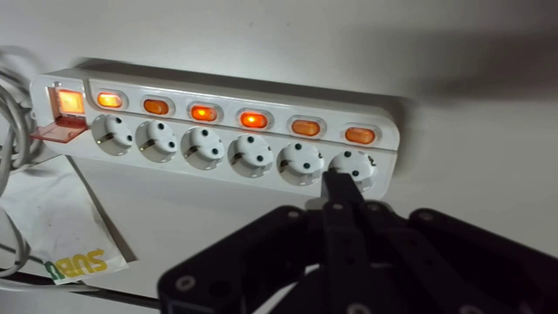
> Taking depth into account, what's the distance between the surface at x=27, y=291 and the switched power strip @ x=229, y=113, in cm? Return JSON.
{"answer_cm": 42.8}
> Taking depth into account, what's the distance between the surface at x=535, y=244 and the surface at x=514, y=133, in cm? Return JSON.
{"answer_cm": 11.7}
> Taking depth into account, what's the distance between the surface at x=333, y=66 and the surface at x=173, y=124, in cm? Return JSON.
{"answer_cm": 14.1}
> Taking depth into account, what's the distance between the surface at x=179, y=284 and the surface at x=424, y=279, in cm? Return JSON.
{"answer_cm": 6.4}
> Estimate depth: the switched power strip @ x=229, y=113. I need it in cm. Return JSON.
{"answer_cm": 25.9}
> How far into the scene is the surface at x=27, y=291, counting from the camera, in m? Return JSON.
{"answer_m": 0.447}
